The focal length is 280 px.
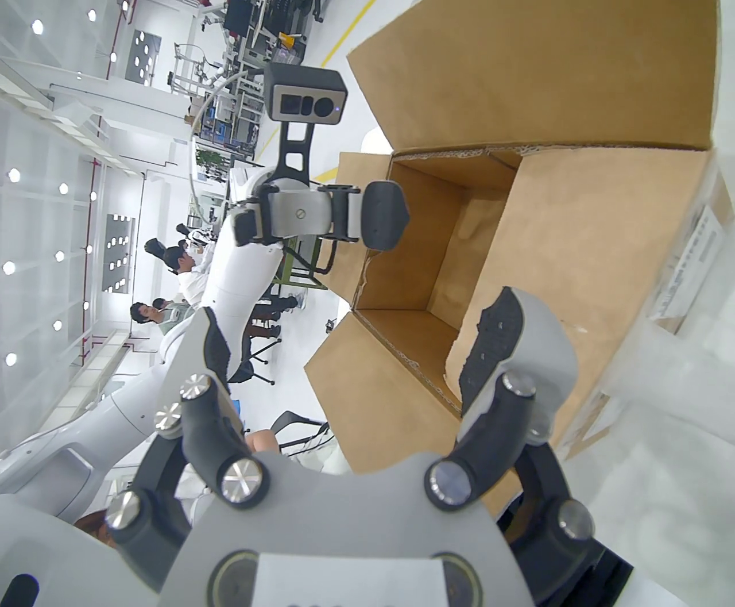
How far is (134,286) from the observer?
221.30 inches

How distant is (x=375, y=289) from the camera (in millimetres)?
431

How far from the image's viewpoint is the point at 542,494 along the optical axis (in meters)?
0.07

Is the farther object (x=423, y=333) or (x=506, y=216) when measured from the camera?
(x=423, y=333)

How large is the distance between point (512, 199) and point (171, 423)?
240 millimetres

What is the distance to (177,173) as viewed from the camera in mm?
5662

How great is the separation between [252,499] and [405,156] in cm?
36.6

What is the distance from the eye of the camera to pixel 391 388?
30.2 cm

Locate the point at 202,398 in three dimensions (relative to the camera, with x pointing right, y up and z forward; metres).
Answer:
(-0.042, -0.030, 0.075)

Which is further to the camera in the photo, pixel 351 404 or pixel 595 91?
pixel 351 404

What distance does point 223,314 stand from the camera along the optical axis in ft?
1.37

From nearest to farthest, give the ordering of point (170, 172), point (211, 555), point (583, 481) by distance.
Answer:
point (211, 555), point (583, 481), point (170, 172)

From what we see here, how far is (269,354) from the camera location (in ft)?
11.59

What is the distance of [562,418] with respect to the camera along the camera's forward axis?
0.17m

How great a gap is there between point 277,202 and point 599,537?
48.7 centimetres

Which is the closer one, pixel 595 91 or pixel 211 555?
pixel 211 555

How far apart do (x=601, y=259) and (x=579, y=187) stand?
0.05m

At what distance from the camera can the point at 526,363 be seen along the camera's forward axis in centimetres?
7.3

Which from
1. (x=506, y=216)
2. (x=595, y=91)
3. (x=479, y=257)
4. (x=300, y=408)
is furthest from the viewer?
(x=300, y=408)

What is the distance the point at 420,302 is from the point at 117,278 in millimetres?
7235

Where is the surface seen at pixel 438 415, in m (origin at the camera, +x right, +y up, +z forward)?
(0.076, -0.117, 0.253)

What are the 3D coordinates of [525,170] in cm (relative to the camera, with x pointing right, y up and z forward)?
(12.7, 9.1, 19.8)

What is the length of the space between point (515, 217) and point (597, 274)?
0.230 ft
